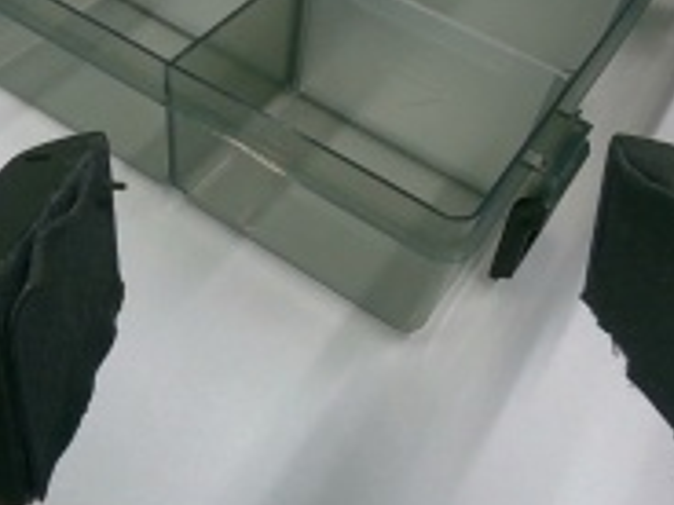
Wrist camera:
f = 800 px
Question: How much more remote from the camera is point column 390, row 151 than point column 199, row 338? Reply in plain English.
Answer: It's 3.8 centimeters farther away.

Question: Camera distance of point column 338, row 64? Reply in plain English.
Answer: Maybe 19.2 centimeters.

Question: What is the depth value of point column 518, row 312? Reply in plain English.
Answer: That's 17.9 centimeters.

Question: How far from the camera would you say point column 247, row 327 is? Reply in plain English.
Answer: I'd estimate 16.7 centimeters.

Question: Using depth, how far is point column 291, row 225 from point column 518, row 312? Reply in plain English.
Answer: Estimated: 5.5 centimeters.

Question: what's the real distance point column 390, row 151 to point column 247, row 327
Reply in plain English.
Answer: My estimate is 6.3 centimeters.

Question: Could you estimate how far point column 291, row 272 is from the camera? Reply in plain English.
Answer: 17.6 centimeters or so.

